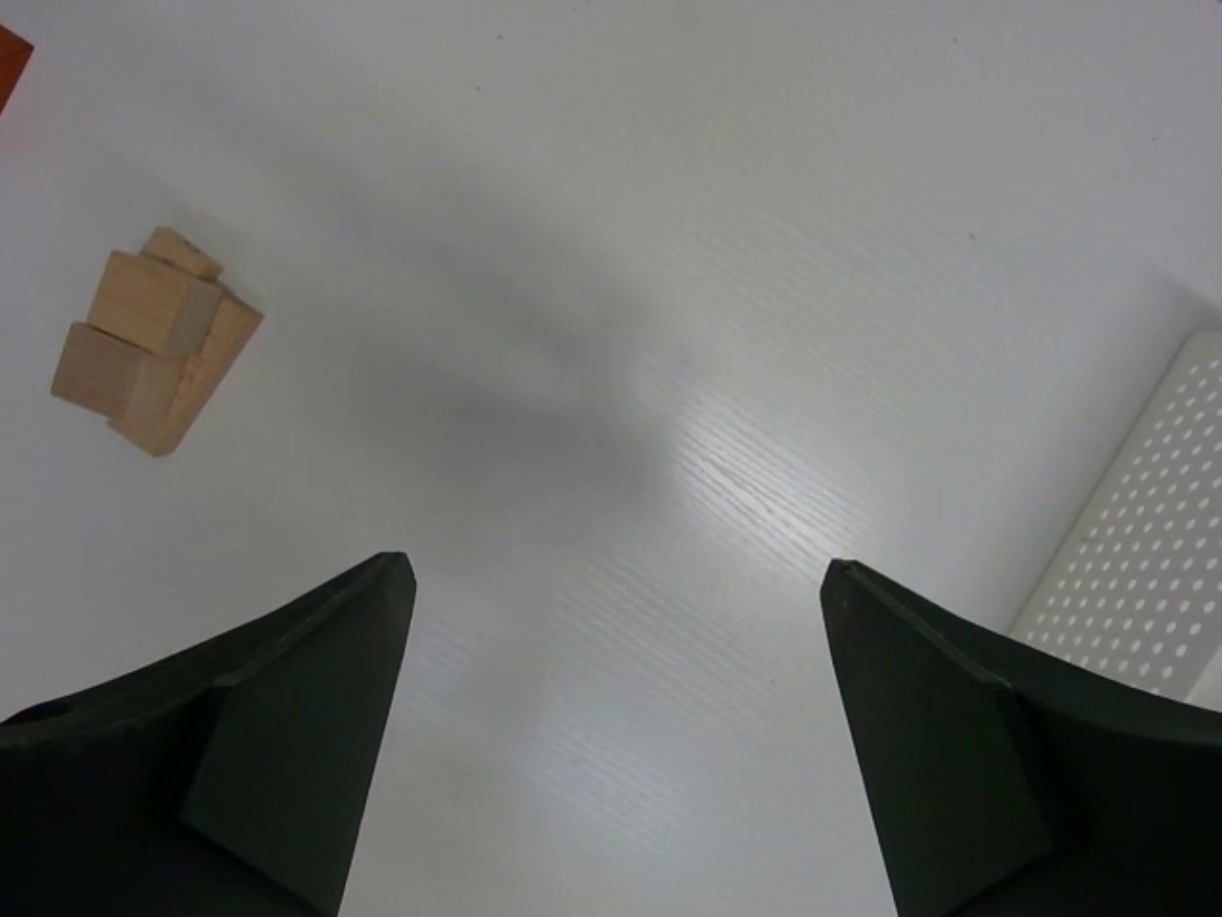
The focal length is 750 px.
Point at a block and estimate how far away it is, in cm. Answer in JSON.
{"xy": [155, 306], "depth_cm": 28.0}
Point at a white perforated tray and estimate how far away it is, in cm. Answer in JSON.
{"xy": [1127, 600], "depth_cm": 30.0}
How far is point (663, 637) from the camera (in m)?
0.348
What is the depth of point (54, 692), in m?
0.340
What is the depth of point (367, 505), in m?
0.334
